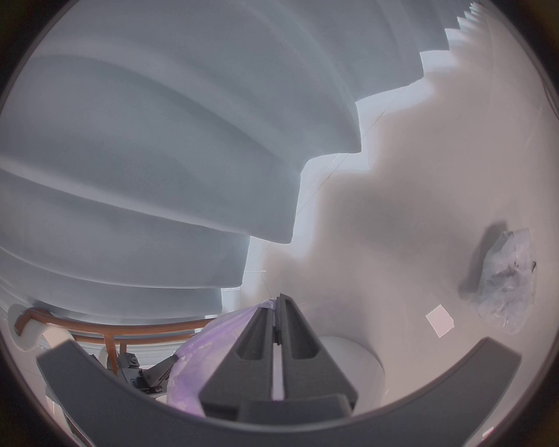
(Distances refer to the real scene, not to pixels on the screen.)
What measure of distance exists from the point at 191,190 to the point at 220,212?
1.89 inches

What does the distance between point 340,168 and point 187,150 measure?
0.279 metres

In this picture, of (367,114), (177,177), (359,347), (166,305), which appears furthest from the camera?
(166,305)

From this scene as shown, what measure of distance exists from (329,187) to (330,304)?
9.21 inches

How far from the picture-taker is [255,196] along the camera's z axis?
237mm

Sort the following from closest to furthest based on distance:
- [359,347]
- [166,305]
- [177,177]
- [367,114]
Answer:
[177,177], [359,347], [367,114], [166,305]

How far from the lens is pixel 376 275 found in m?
0.209

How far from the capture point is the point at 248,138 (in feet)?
0.716

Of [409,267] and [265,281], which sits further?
[265,281]

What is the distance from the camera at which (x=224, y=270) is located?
13.63 inches

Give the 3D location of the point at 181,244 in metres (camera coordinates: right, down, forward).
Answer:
(-0.198, 0.042, 0.272)

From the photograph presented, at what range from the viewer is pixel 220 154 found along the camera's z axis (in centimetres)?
18.8

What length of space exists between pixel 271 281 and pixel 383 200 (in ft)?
1.002

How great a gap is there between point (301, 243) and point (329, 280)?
10.0cm

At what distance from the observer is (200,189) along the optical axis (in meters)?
0.172

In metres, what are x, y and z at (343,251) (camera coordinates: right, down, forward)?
(0.118, 0.050, 0.259)

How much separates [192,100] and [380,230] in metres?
0.339

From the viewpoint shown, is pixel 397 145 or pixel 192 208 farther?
pixel 397 145

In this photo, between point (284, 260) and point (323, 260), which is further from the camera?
point (284, 260)

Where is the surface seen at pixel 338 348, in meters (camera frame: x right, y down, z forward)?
(0.101, 0.209, 0.196)

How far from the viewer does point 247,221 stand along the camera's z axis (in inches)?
8.95

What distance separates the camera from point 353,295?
22.6 cm

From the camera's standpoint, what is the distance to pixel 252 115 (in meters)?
0.193
